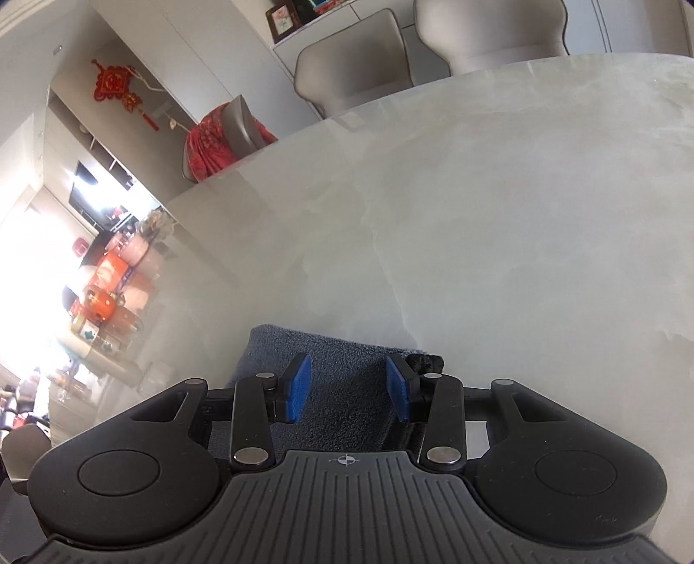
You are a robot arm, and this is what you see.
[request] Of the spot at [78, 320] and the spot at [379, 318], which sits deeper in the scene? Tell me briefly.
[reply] The spot at [78, 320] is the more distant one.
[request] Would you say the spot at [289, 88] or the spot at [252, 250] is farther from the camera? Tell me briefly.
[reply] The farther one is the spot at [289, 88].
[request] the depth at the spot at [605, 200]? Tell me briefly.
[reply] It's about 15.3 cm away.
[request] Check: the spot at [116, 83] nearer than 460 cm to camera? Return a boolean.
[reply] true
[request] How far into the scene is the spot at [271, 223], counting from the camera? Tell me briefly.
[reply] The spot at [271, 223] sits about 37.3 cm away.
